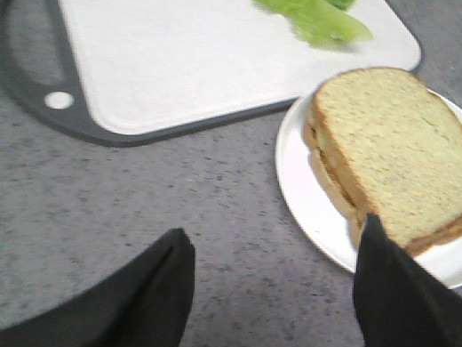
### Width of the thick bread slice please. Measure in inches. No need to be exact.
6 in

### What's the range from the camera to the thick bread slice (inches)? No need to be exact.
12 in

